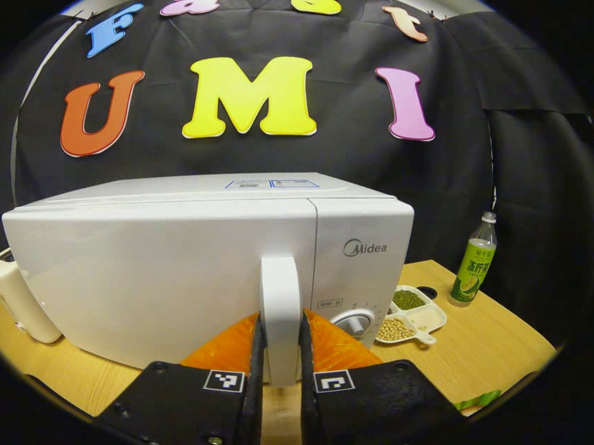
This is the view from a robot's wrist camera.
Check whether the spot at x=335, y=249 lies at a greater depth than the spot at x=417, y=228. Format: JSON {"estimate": false}
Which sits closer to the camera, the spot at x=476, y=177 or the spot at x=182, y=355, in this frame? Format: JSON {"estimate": "spot at x=182, y=355"}
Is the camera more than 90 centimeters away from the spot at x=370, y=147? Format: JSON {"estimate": false}
